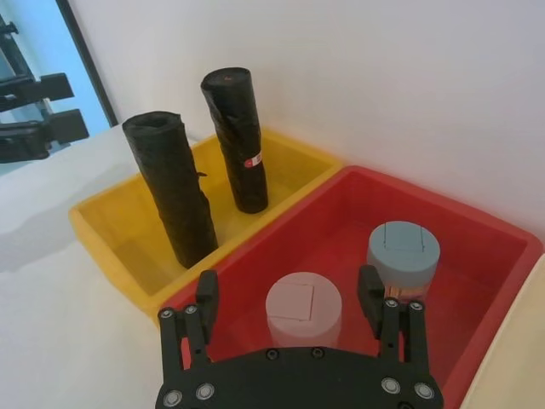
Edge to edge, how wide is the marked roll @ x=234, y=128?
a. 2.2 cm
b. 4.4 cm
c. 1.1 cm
b. 4.4 cm
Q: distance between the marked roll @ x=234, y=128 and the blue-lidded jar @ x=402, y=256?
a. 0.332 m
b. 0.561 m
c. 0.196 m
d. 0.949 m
c. 0.196 m
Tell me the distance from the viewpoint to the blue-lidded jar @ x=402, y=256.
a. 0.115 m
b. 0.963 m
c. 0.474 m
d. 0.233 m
d. 0.233 m
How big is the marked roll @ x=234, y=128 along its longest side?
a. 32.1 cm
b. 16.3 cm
b. 16.3 cm
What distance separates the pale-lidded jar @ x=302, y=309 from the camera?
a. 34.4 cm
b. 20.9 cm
b. 20.9 cm
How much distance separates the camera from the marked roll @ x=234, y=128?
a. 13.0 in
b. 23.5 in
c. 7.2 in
a. 13.0 in
